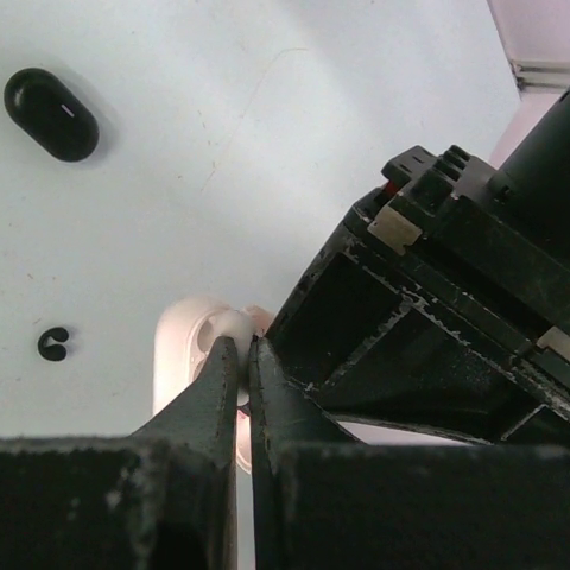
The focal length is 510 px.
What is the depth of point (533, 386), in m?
0.110
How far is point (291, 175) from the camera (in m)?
0.502
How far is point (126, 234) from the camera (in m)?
0.413
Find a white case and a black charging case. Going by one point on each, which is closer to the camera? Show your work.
White case: at (181, 344), depth: about 15.4 cm
Black charging case: at (50, 113), depth: about 32.3 cm
Compare the depths: 15.4 < 32.3
Closer to the camera: white case
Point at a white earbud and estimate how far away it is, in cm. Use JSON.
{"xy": [234, 322], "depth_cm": 14.9}
